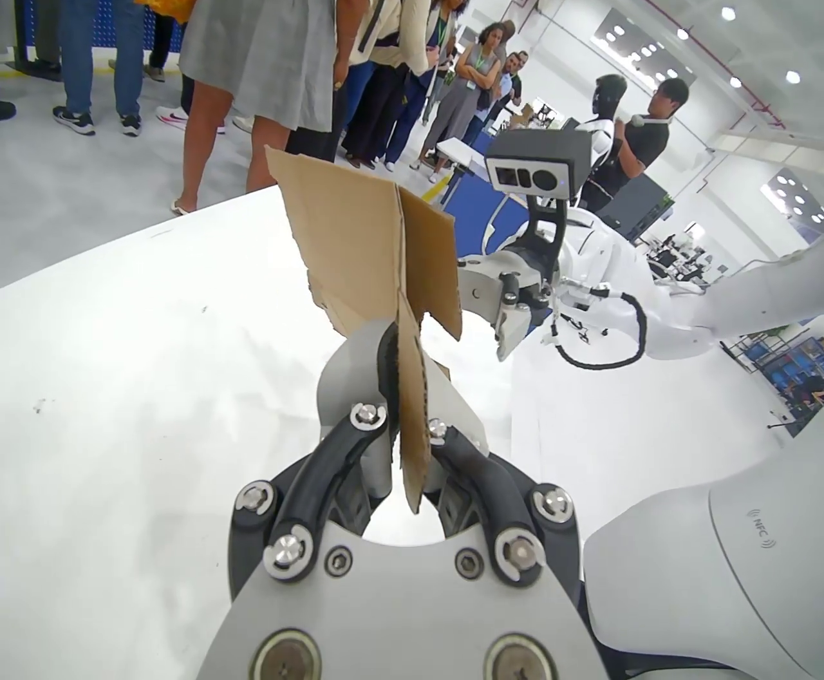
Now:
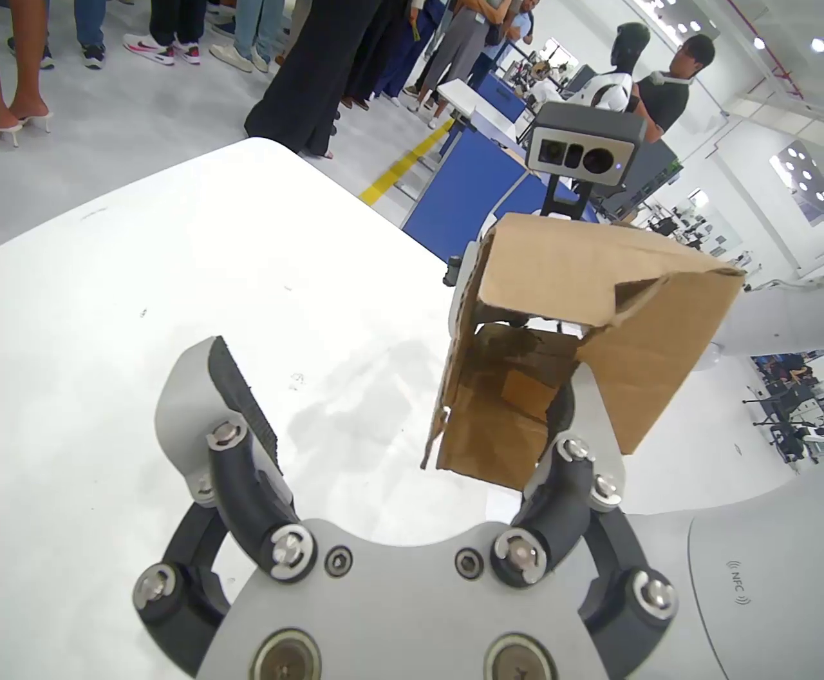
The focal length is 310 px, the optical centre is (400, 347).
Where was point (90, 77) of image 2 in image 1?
[127, 143]
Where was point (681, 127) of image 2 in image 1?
[668, 165]
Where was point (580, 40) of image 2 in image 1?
[564, 97]
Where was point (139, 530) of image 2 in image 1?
[198, 480]
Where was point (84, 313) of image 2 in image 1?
[154, 307]
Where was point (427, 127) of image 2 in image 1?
[428, 181]
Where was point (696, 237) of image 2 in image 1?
[697, 267]
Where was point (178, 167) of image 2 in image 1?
[227, 202]
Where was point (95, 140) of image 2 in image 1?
[133, 196]
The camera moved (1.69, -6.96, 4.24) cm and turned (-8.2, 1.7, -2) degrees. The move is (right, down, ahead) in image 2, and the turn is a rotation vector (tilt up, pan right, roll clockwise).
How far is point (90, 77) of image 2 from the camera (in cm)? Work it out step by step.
Match in image 1: (127, 143)
Lens distortion: too large to triangulate
Depth by eye ≈ 131.1 cm
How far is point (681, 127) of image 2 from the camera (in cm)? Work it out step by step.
Match in image 1: (668, 165)
Lens distortion: too large to triangulate
Depth by eye ≈ 417.6 cm
